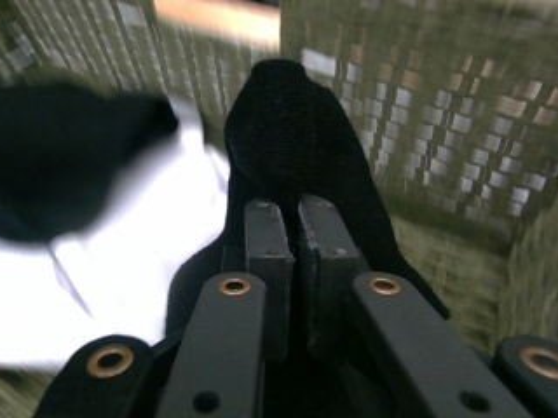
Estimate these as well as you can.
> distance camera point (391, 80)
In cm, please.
around 17.9 cm
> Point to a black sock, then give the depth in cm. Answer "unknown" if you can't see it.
(299, 147), 10.5 cm
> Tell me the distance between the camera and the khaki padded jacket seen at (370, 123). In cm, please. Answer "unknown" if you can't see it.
unknown
